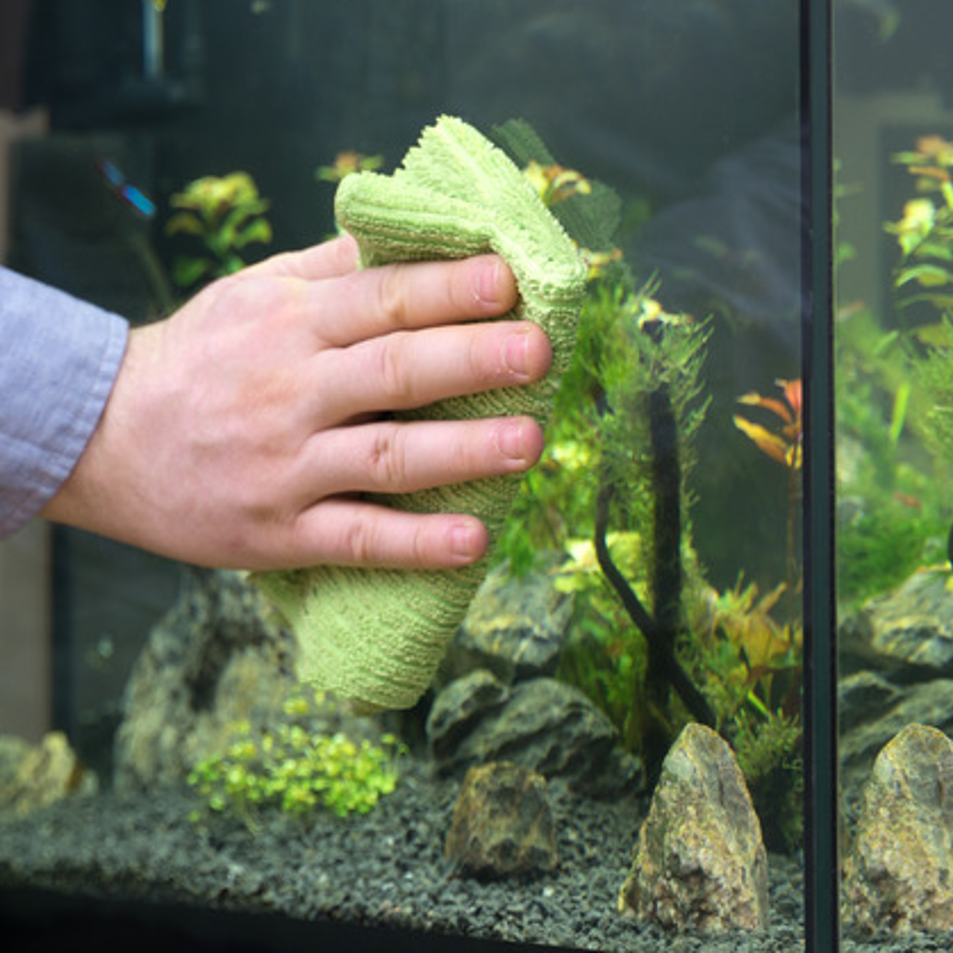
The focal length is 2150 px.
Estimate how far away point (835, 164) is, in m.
0.81
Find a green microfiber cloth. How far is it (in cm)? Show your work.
Position in the image: (551, 280)
Opposite edges: (369, 703), (492, 144)
Apparent size = sqrt((492 - 369)^2 + (703 - 144)^2) = 572 px
Real size ≈ 20.4 cm
Distance = focal length * real size / apparent size = 2150 * 20.4 / 572 = 76.7 cm
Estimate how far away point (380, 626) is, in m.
0.77
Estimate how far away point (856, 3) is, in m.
0.80
